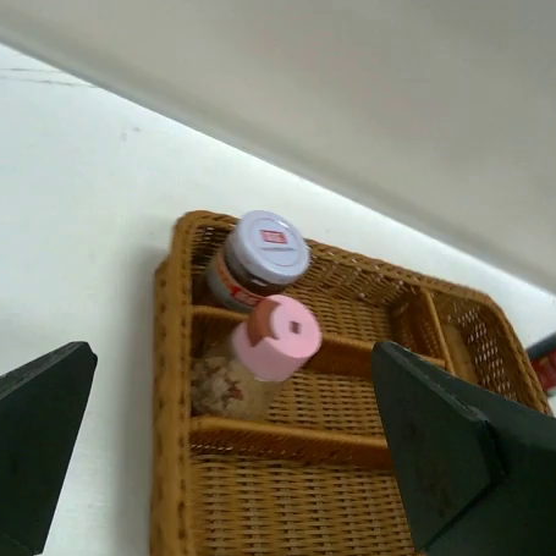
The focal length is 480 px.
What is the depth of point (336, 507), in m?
0.37
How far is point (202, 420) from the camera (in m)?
0.30
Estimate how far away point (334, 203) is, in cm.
61.7
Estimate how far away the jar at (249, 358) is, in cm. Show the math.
Physical size ≈ 4.7 cm
Opposite edges: (229, 337), (279, 388)
Size in the image = √((279 - 229)² + (388 - 337)²) = 71 px
Distance from the camera = focal length × physical size / size in the image = 480 × 4.7 / 71 = 31.8 cm
